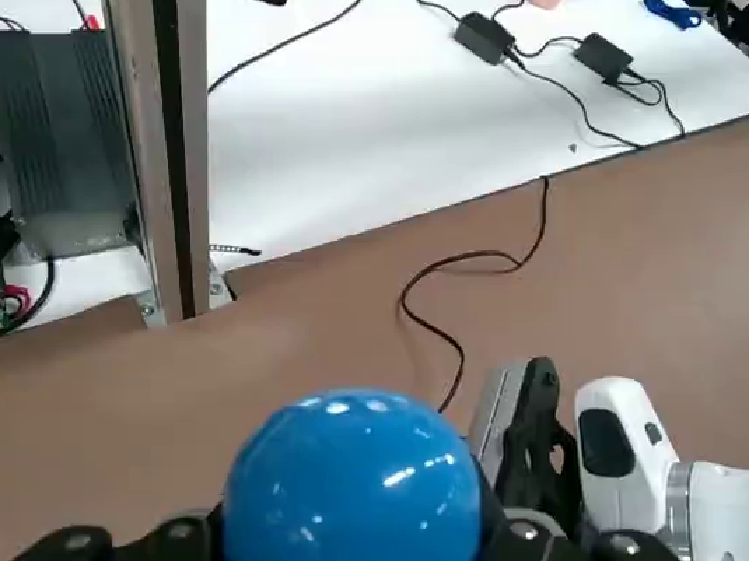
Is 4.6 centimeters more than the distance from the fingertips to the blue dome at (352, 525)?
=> No.
